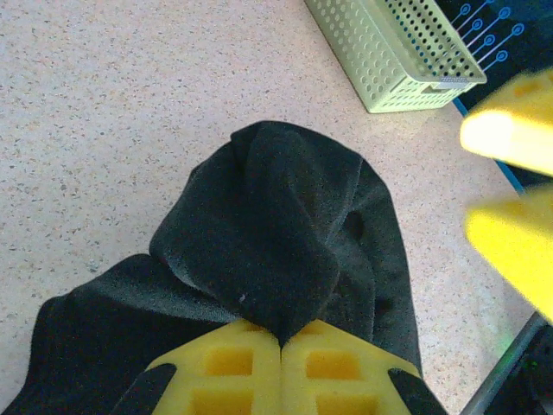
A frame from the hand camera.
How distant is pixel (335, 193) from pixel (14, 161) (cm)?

~25.9 cm

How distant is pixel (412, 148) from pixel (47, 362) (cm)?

~49.4 cm

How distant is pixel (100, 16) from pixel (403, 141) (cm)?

~42.1 cm

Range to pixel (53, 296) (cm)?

~23.7 cm

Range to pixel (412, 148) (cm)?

~50.6 cm

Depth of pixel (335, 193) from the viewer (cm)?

~16.2 cm

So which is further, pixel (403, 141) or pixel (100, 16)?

pixel (403, 141)

